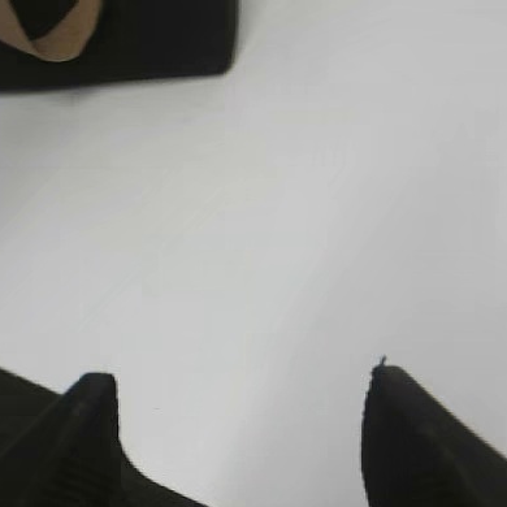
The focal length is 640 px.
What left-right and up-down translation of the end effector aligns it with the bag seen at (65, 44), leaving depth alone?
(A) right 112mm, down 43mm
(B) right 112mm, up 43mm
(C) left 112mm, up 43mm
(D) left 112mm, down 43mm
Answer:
(C) left 112mm, up 43mm
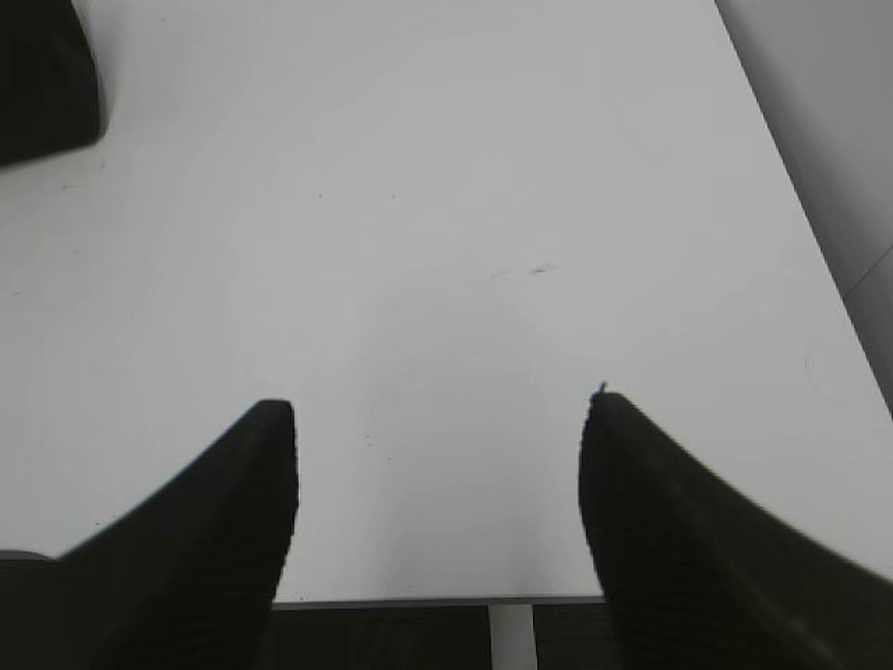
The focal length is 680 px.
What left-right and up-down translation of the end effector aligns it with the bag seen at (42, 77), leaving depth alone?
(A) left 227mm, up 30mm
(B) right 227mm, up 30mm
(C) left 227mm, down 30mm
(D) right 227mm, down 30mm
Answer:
(A) left 227mm, up 30mm
